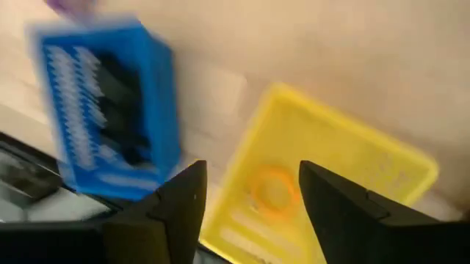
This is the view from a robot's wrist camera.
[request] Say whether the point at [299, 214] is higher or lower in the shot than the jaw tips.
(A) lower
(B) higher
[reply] (A)
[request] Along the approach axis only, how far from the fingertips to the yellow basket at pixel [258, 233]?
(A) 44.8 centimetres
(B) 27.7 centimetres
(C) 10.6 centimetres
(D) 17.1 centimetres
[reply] (C)
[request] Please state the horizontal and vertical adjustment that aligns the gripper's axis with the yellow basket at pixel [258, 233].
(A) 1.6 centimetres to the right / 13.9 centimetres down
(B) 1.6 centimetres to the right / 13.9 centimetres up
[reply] (A)
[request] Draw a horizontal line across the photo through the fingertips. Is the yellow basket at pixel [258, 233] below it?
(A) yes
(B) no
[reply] (A)
